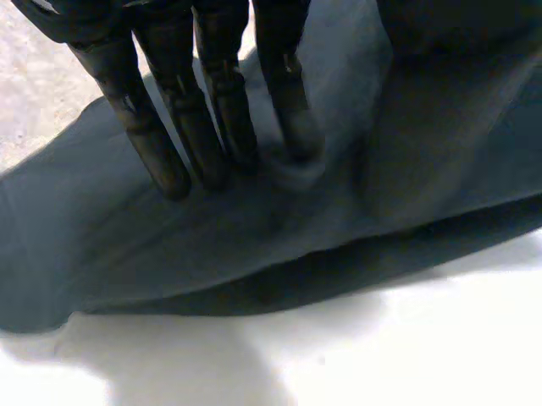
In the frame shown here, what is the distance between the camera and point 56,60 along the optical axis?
528mm

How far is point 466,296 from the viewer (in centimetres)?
24.7

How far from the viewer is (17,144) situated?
52.8 centimetres

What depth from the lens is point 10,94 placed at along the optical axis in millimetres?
507

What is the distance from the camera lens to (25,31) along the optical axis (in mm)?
499

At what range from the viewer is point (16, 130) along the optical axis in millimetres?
523

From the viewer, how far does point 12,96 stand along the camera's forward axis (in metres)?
0.51

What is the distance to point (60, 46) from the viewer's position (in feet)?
1.73

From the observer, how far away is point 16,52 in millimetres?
499

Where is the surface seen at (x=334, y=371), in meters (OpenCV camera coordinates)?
(0.044, 0.117, 0.232)
